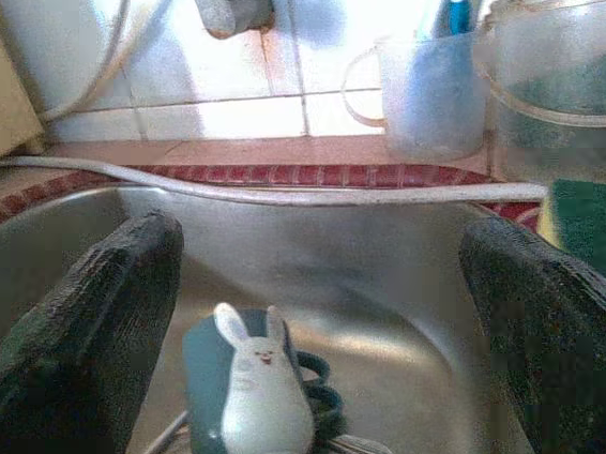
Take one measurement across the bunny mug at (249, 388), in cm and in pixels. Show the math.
Actual size ≈ 7.7 cm
Edge pixels: (186, 393), (305, 385)
Size in the image = √((305 - 186)² + (393 - 385)²) = 119 px
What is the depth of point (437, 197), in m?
0.251
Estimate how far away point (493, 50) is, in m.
0.223
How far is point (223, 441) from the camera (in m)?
0.242
